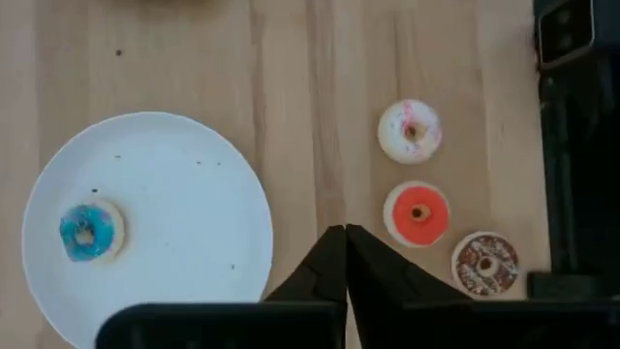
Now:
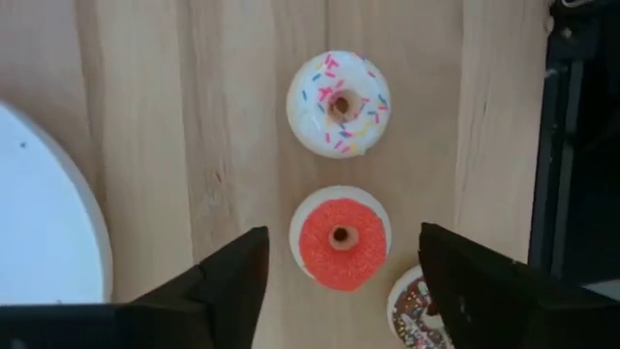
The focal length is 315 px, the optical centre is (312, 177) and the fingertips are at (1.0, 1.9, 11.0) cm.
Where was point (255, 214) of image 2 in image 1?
[357, 202]
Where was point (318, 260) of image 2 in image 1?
[405, 226]
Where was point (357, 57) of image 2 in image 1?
[420, 102]
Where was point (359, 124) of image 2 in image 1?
[425, 141]
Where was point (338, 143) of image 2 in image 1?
[413, 152]
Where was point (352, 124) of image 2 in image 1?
[420, 141]
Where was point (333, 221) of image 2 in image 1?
[413, 202]
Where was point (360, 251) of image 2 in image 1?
[431, 221]
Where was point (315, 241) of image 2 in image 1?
[402, 214]
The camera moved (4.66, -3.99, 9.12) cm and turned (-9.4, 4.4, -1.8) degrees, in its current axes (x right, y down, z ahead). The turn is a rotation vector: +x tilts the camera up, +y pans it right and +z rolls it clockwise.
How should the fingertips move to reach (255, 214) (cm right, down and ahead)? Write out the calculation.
Match in image 1: (357, 202)
Lens distortion: small
With the camera's turn undone = (357, 202) rotated by (9.4, -4.4, 1.8) degrees = (333, 151)
Disparity in x = 333 - 255 = 78 px
Pixels from centre = 333 - 312 = 21 px
Depth = (focal length * move right - pixels from centre * move ahead) / disparity = (315 * 4.66 - 21 * 9.12) / 78 = (1467.9 - 191.52) / 78 = 1276.38 / 78 = 16.4 cm
Right of the camera = (x - centre x) * depth / focal length = (255 - 312) * 16.4 / 315 = -3.0 cm
Down from the camera = (y - centre y) * depth / focal length = (214 - 177) * 16.4 / 315 = 1.9 cm
Offset = (right, down, depth) - fingertips = (-3.0, 1.9, 16.4) - (1.0, 1.9, 11.0) = (-4.0, 0.0, 5.4) cm
Between the fingers? no
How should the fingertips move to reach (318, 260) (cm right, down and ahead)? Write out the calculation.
Match in image 1: (405, 226)
Lens distortion: small
With the camera's turn undone = (405, 226) rotated by (9.4, -4.4, 1.8) degrees = (377, 176)
Disparity in y = 176 - 260 = -84 px
Pixels from centre = 176 - 177 = -1 px
Depth = (focal length * move down - pixels from centre * move ahead) / disparity = (315 * (-3.99) - (-1) * 9.12) / (-84) = (-1256.85 - (-9.12)) / (-84) = -1247.73 / (-84) = 14.9 cm
Right of the camera = (x - centre x) * depth / focal length = (318 - 312) * 14.9 / 315 = 0.3 cm
Down from the camera = (y - centre y) * depth / focal length = (260 - 177) * 14.9 / 315 = 3.9 cm
Offset = (right, down, depth) - fingertips = (0.3, 3.9, 14.9) - (1.0, 1.9, 11.0) = (-0.7, 2.0, 3.9) cm
Between the fingers? no
